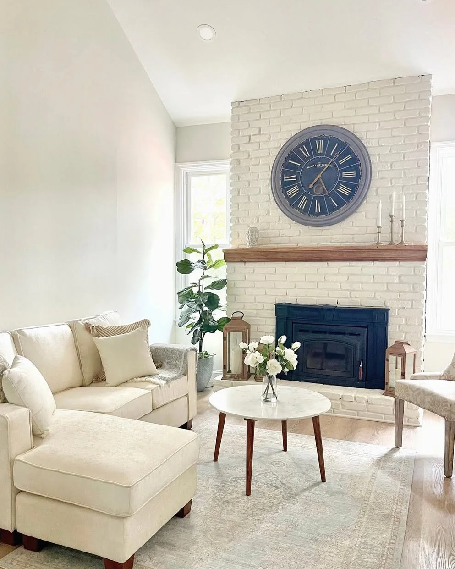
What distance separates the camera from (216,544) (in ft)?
7.39

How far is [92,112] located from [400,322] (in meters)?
3.18

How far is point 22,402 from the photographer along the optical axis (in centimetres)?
232

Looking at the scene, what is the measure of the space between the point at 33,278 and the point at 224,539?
218cm

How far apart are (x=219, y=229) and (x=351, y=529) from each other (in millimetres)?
3672

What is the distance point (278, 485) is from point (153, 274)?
2.84 m

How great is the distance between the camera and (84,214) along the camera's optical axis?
158 inches

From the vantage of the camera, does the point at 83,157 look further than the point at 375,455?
Yes

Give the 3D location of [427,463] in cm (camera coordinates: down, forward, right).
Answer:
(117, 322, 130)

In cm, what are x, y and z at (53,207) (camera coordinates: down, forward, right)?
(-58, 367, -129)

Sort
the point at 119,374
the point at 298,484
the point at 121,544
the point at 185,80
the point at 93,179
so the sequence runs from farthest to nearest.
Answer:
the point at 185,80 → the point at 93,179 → the point at 119,374 → the point at 298,484 → the point at 121,544

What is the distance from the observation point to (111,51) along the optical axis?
431 cm

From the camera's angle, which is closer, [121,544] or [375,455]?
[121,544]

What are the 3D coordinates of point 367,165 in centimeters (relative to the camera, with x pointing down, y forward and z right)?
(-106, 444, 126)

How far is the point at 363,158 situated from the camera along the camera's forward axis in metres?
4.45

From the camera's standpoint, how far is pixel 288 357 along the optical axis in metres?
3.04

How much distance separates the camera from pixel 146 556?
2.16 m

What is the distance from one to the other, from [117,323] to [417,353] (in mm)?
2588

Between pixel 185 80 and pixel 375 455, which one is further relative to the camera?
pixel 185 80

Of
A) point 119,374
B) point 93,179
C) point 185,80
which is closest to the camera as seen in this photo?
point 119,374

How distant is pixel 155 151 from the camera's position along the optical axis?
5129mm

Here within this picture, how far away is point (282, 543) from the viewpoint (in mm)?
2270

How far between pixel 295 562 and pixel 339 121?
371 centimetres
